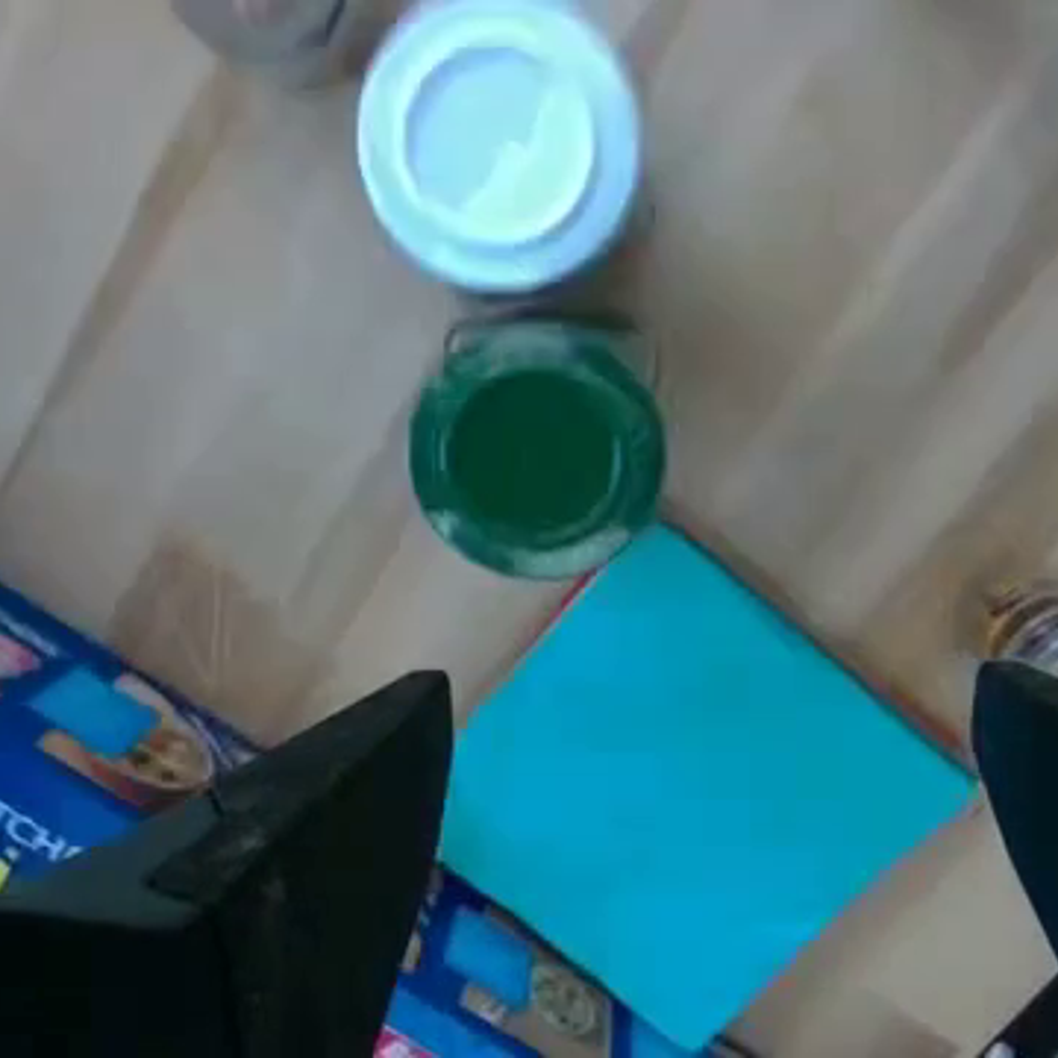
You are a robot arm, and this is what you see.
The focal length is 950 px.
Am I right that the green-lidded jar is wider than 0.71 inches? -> yes
